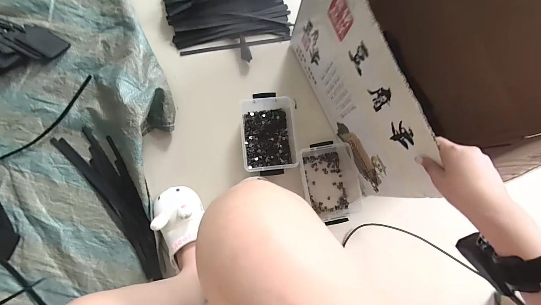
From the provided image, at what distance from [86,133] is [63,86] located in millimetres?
135

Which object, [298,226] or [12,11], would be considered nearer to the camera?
[298,226]

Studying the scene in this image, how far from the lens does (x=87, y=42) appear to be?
2.255 ft

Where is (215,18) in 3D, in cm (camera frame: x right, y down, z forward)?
(-14.6, -35.3, 69.5)

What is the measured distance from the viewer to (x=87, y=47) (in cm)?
68.2

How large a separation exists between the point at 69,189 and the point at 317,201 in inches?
23.82

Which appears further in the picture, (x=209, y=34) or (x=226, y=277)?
(x=209, y=34)

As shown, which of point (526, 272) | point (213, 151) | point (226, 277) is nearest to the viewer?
point (226, 277)

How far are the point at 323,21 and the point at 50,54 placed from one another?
0.679 metres

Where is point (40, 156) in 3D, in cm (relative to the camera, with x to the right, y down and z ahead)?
(-56.1, 1.0, 64.2)

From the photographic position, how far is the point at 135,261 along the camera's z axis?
61.4 centimetres

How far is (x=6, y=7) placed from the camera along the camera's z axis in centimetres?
68.9

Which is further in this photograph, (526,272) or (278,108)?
(278,108)

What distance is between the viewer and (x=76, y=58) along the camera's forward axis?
0.674 metres

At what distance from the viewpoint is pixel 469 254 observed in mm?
336

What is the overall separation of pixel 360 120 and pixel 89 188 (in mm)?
648

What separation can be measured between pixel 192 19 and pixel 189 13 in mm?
16

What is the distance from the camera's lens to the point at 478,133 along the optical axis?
0.614 meters

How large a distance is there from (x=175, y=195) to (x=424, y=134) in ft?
1.632

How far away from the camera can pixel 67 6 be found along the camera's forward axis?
0.702 m

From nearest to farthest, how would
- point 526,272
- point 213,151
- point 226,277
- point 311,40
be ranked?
point 226,277, point 526,272, point 311,40, point 213,151

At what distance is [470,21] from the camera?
0.555 metres

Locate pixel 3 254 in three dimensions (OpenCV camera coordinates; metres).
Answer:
(-0.609, 0.233, 0.601)
